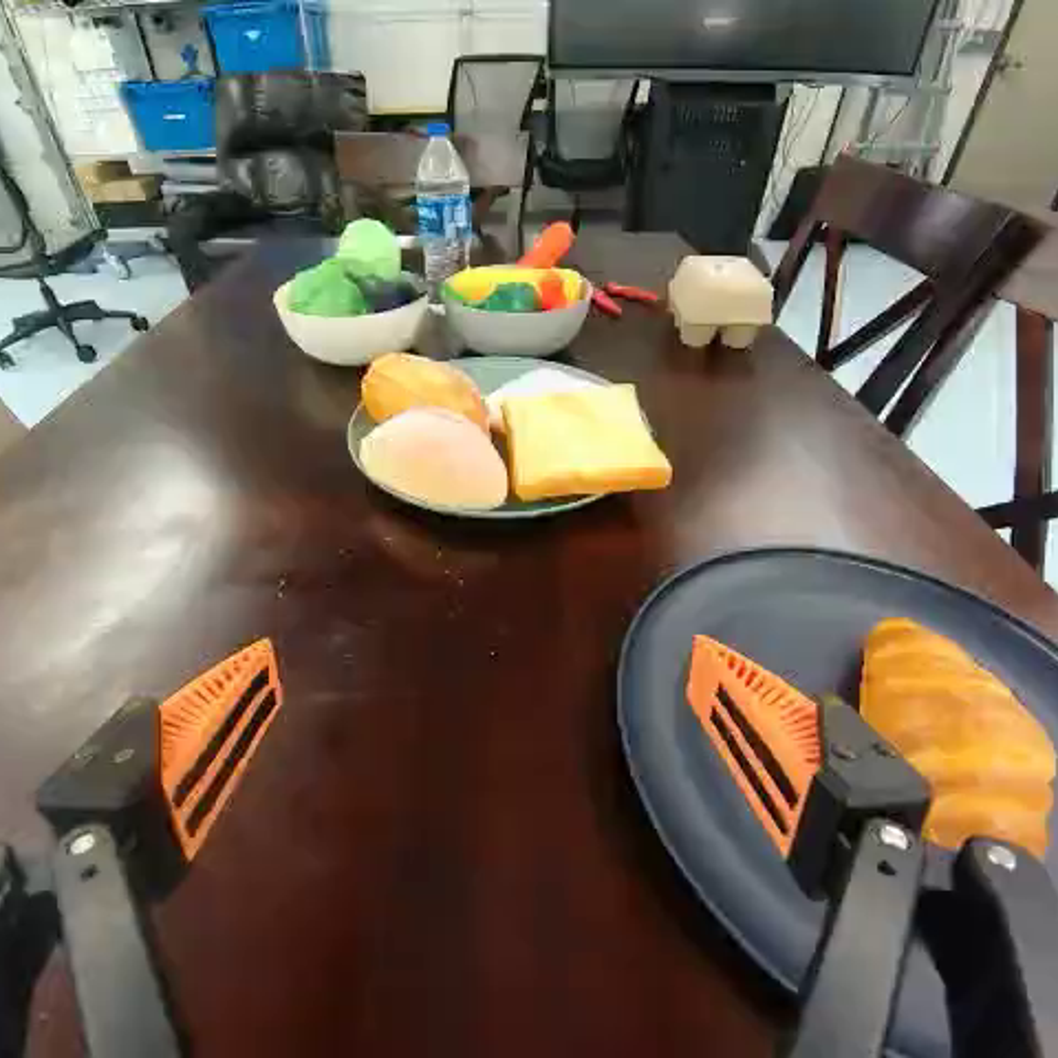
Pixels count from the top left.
(1) Is it true that the croissant at (955, 721) is anywhere but the left half of the image?
Solution: Yes
(2) The croissant at (955, 721) never gets reached by a sideways scan starting at the image centre if the scan goes which way, left or right?
Solution: Left
(3) Which way, right or left, should the robot turn its wrist to bring the round dark plate at (794, 607) to the middle of the picture?
Solution: Right
(4) Hit the round dark plate at (794, 607) from its right side, as seen in the image: would it move toward the picture's middle?
Solution: Yes
